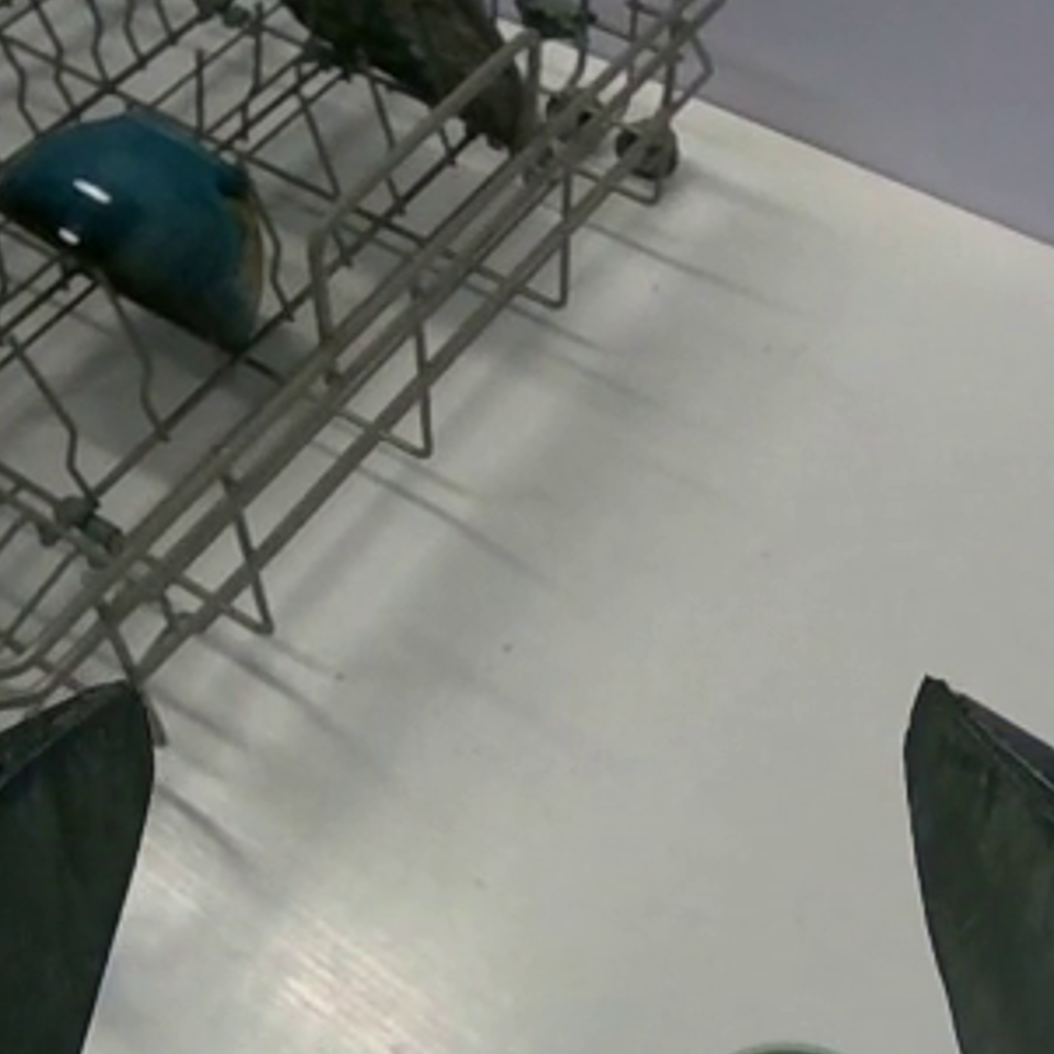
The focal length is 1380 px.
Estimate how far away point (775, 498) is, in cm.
64.0
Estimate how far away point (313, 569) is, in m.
0.614
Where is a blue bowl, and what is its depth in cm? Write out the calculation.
Location: (134, 197)
Edges: (41, 138), (261, 281)
Size in the image = √((261 − 41)² + (281 − 138)²) = 262 px
Real size ≈ 10.7 cm
Distance from the camera = focal length × real size / size in the image = 1380 × 10.7 / 262 = 56.4 cm
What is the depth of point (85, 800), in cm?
13.1
